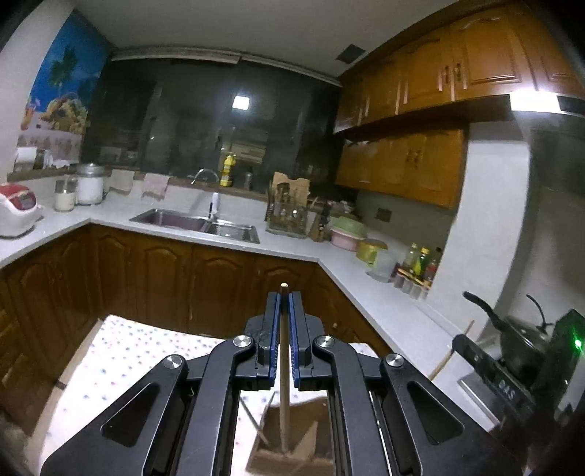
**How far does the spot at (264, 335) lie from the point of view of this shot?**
~9 centimetres.

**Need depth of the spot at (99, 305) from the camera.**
~110 centimetres.

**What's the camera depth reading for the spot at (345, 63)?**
~134 centimetres.

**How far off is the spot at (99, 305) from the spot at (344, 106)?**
~235 centimetres.

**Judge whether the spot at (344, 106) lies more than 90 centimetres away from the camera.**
Yes.

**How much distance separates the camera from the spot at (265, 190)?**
~180 centimetres.

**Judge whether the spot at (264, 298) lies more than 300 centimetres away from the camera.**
No.

